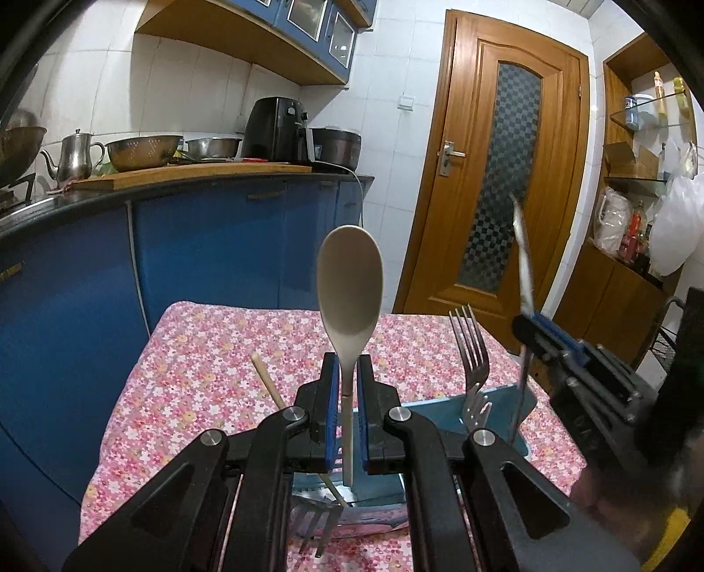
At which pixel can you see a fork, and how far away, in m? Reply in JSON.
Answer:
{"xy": [471, 348], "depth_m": 0.160}

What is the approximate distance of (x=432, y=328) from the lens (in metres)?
0.455

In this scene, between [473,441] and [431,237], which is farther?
[431,237]

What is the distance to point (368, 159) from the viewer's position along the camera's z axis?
133.4cm

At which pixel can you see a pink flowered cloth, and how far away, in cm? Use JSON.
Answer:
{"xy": [211, 352], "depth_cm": 30.8}

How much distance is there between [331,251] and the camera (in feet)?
0.351

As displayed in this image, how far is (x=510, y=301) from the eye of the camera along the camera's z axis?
1.338 meters

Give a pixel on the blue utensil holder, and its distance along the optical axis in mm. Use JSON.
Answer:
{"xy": [497, 398], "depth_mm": 184}

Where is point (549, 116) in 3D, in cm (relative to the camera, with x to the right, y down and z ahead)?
(102.5, -91.6, 87.8)

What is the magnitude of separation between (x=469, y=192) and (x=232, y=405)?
1.335 meters

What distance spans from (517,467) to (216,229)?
0.594 m

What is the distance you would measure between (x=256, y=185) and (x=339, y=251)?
1.917 ft

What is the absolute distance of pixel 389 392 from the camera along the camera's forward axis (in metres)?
0.093

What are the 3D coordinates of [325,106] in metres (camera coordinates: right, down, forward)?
(-0.144, -1.066, 1.271)

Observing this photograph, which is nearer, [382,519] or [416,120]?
[382,519]

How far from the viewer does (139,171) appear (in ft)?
1.257

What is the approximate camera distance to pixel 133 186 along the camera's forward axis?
0.907 ft

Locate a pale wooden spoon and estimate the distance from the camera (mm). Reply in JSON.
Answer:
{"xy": [350, 282], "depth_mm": 110}

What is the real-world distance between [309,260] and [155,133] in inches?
30.51

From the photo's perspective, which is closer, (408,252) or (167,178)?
(167,178)

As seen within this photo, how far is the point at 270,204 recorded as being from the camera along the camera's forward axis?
2.206 ft

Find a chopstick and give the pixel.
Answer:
[266,381]
